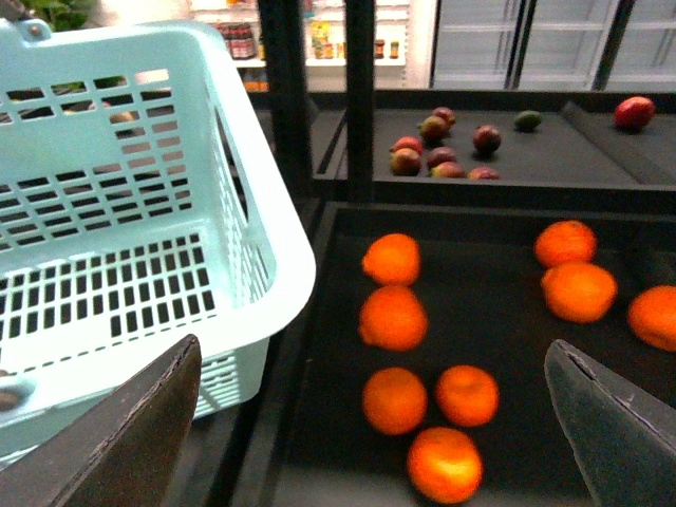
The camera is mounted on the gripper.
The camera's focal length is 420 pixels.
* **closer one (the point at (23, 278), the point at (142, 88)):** the point at (142, 88)
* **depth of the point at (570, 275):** 0.627 meters
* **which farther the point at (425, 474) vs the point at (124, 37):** the point at (425, 474)
